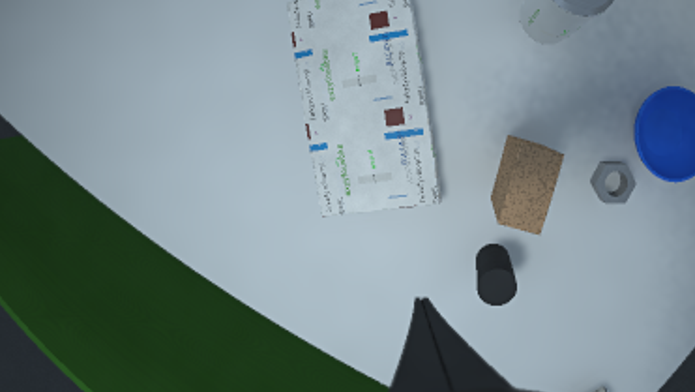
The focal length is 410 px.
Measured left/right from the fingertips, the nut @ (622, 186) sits 0.220 m right.
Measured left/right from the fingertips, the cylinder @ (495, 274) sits 0.080 m right.
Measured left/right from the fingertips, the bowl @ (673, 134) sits 0.276 m right.
